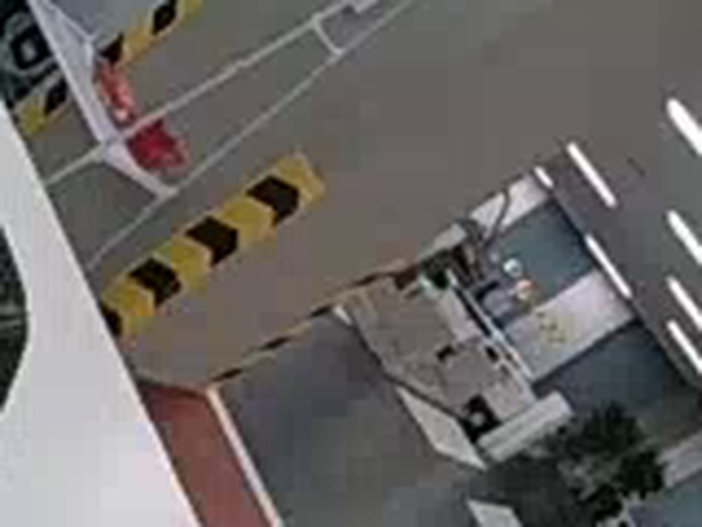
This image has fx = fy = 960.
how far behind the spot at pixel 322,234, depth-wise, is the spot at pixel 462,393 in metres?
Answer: 6.28
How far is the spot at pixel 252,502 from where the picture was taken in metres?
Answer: 3.09
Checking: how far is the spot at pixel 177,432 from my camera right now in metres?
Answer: 2.90
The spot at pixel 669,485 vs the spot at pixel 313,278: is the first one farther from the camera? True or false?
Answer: true
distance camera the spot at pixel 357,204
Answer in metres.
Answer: 2.59
